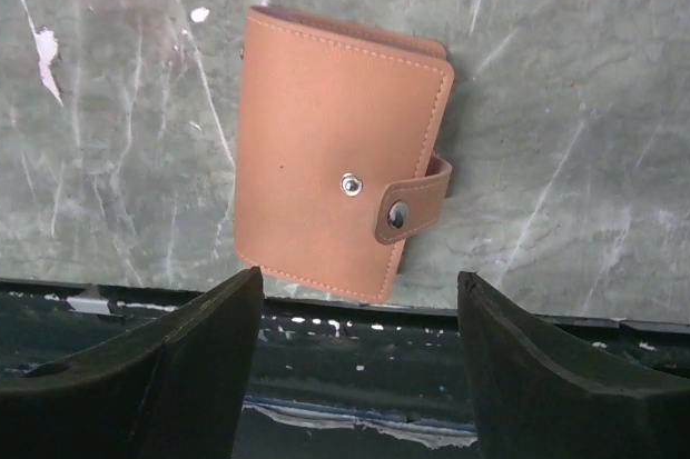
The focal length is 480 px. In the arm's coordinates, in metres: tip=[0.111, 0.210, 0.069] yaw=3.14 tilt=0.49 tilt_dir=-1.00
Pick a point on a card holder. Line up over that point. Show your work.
Card holder: pixel (341, 175)
Going straight down, the gripper lands at: (378, 239)
Error right in the image ~ -0.020 m
Error up in the image ~ 0.016 m
Image right, in the arm's axes = (cos(yaw), sin(yaw)) = (cos(3.14), sin(3.14)) = (-1.000, 0.002)
Image up, in the arm's axes = (-sin(yaw), cos(yaw)) = (-0.002, -1.000)
Move = error right * image right + error up * image up = -0.020 * (-1.000, 0.002) + 0.016 * (-0.002, -1.000) = (0.020, -0.016) m
Target = tip + move = (0.111, 0.210) + (0.020, -0.016) = (0.131, 0.194) m
Length of the move = sqrt(0.020**2 + (-0.016)**2) = 0.026 m
Lined up before the move (within 0.02 m)? 0.026 >= 0.02, so no
